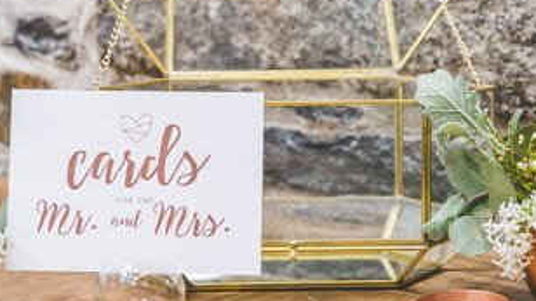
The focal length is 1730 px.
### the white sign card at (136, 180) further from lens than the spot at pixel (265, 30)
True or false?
False.

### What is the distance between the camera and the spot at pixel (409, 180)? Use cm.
Roughly 137.5 centimetres from the viewpoint.

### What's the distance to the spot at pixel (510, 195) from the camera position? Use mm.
Estimated at 1182 millimetres.

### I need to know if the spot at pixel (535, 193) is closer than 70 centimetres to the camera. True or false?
False.

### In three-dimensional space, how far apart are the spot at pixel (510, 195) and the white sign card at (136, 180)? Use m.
I'd say 0.257 metres.

